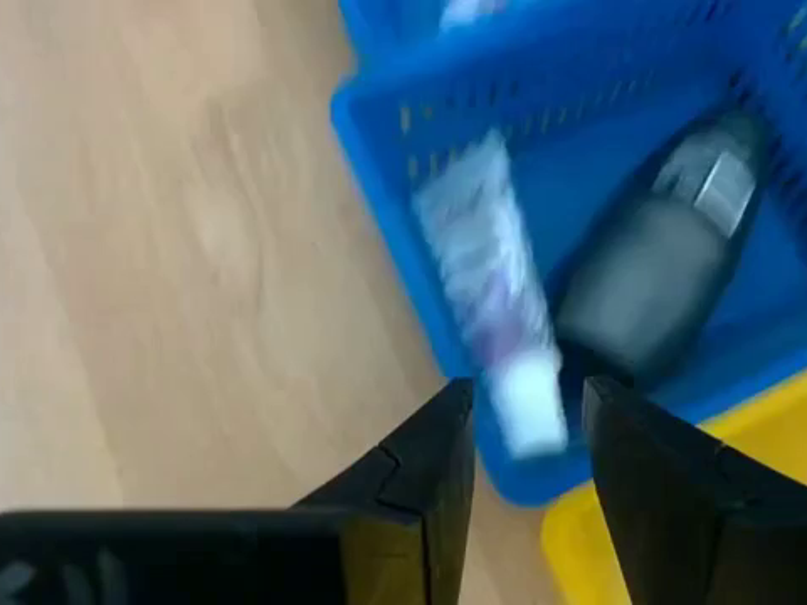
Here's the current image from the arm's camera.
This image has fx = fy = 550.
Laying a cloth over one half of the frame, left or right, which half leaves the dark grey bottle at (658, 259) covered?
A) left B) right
B) right
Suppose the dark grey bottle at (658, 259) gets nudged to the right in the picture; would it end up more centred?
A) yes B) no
B) no
